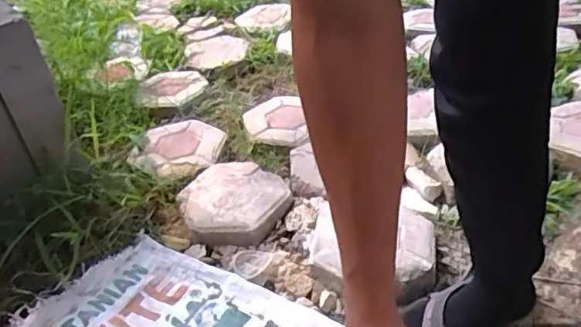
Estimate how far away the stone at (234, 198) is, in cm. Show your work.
Endpoints: (176, 200), (293, 200)
Real size ≈ 22.5 cm
Size in pixels = 293 − 176 = 117 px
Focal length ≈ 550 px
Distance from the camera = focal length × real size ÷ size in pixels = 550 × 22.5 ÷ 117 = 105.8 cm
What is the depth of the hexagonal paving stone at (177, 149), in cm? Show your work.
Endpoints: (132, 149), (221, 148)
Real size ≈ 19.7 cm
Size in pixels = √((221 − 132)² + (149 − 148)²) = 89 px
Distance from the camera = focal length × real size ÷ size in pixels = 550 × 19.7 ÷ 89 = 121.7 cm
